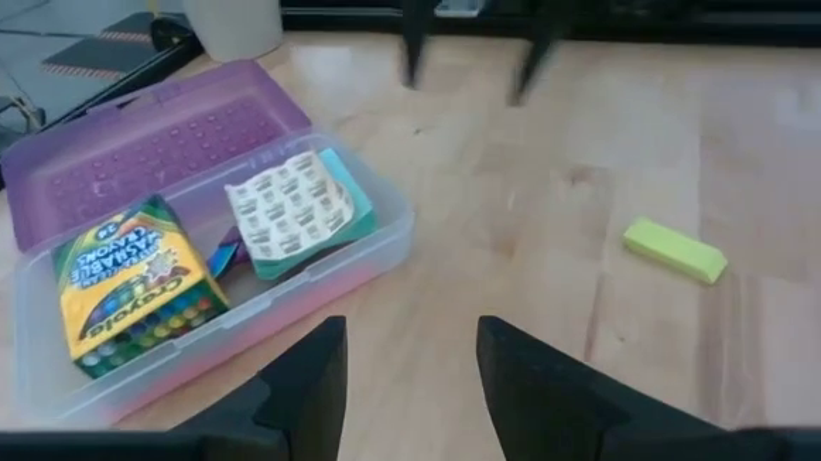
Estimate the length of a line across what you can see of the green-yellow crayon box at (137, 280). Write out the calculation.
Actual span ~ 7.3 cm
Opposite edges: (64, 318), (196, 250)
Span in the image = sqrt((196 - 64)**2 + (318 - 250)**2) = 148 px
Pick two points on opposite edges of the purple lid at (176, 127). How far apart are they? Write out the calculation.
Actual span ~ 22.0 cm
Opposite edges: (8, 201), (276, 84)
Span in the image = sqrt((276 - 8)**2 + (201 - 84)**2) = 292 px
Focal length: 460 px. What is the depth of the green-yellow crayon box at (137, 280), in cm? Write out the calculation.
Depth = focal length * actual span / span in the image = 460 * 7.3 / 148 = 22.7 cm
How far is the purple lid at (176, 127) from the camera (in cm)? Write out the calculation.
Depth = focal length * actual span / span in the image = 460 * 22.0 / 292 = 34.7 cm
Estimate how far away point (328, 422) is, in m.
0.084
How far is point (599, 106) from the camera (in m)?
0.369
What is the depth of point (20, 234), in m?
0.299
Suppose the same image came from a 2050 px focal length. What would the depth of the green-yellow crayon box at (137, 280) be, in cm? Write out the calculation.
Depth = focal length * actual span / span in the image = 2050 * 7.3 / 148 = 101.1 cm
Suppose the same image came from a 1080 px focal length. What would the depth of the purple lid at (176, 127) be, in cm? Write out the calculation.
Depth = focal length * actual span / span in the image = 1080 * 22.0 / 292 = 81.4 cm
